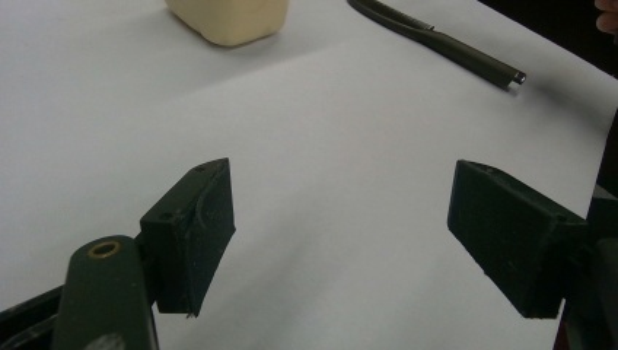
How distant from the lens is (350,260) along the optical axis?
169mm

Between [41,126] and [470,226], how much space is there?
212mm

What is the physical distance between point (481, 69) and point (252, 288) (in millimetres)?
323

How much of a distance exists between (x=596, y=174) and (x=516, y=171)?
9.6cm

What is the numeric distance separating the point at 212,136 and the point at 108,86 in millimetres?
74

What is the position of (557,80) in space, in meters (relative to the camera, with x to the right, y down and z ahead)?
(0.303, -0.115, 0.383)

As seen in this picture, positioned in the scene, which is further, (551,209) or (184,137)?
(184,137)

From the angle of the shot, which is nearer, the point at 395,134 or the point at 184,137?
the point at 184,137

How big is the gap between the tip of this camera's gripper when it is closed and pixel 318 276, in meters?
0.07

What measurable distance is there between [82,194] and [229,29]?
0.498ft

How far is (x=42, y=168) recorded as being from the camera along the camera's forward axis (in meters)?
0.16

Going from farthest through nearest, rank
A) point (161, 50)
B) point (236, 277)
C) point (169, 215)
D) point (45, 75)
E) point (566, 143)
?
point (566, 143), point (161, 50), point (45, 75), point (236, 277), point (169, 215)

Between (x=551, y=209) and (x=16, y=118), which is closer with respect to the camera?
(x=551, y=209)

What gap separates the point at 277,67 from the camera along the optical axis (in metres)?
0.26

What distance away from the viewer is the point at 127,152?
0.570ft

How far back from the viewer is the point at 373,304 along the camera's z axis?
158 millimetres

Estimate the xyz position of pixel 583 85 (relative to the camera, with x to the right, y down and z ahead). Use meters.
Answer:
(0.344, -0.113, 0.394)

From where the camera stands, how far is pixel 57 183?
154 millimetres

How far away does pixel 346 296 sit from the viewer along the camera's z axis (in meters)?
0.16

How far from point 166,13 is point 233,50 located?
0.07 m

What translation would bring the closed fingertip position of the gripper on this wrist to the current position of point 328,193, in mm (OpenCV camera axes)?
(2, 9, 81)

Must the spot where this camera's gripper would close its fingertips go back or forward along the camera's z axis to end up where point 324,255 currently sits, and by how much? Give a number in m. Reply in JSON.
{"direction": "forward", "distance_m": 0.055}

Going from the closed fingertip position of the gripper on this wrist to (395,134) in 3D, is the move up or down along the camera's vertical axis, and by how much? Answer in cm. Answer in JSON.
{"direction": "up", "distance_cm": 3.3}

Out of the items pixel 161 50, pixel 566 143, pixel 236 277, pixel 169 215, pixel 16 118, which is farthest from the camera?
pixel 566 143

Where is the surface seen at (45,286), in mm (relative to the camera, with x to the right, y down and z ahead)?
(-106, 45, 126)

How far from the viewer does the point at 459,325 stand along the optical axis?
163 millimetres

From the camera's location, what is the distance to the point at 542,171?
0.874 feet
